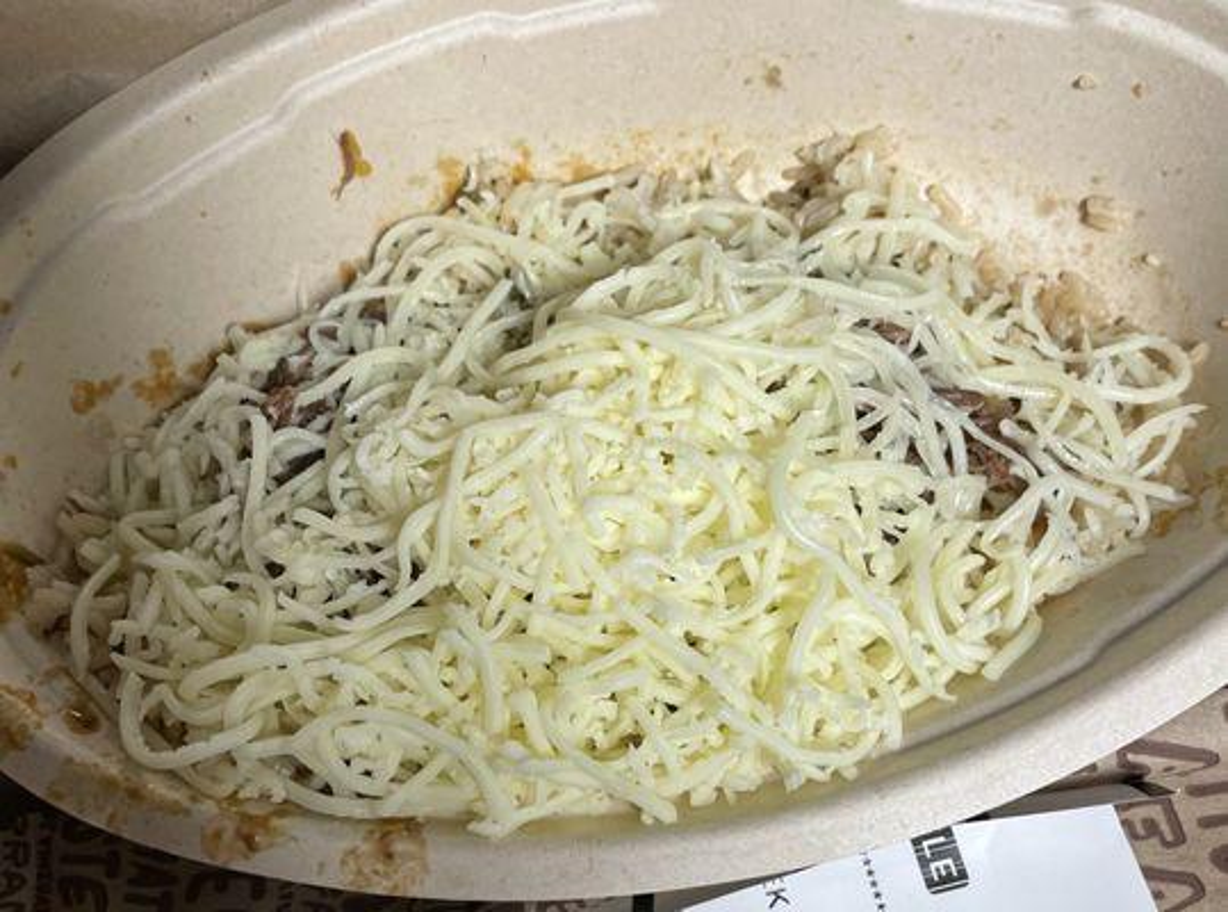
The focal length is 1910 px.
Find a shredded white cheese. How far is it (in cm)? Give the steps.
Position in the image: (611, 500)
Edge pixels: (46, 619), (1185, 372)
Size in the image = sqrt((1185 - 46)^2 + (619 - 372)^2) = 1165 px
Physical size: about 17.5 cm
Distance = focal length * physical size / size in the image = 1910 * 17.5 / 1165 = 28.7 cm
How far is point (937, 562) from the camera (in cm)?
28.9
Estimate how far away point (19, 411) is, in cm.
30.0
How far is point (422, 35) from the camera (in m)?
0.320
